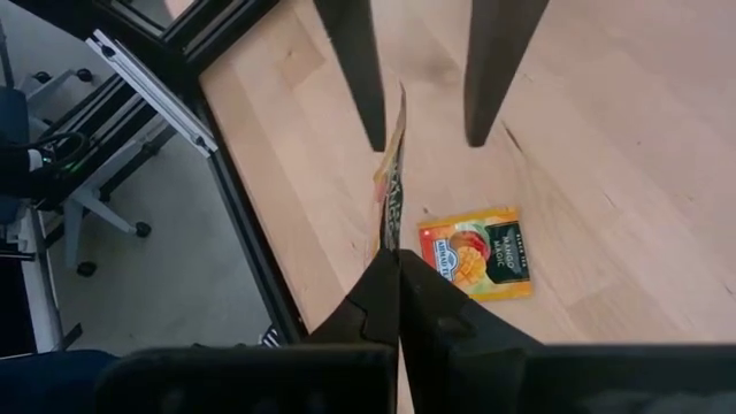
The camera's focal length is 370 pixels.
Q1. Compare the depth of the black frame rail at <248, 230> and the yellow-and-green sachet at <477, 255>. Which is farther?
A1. The black frame rail

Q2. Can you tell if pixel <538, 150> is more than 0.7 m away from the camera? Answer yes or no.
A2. No

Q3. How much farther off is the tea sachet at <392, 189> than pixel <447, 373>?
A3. 0.058 m

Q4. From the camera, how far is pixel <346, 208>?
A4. 0.337 m

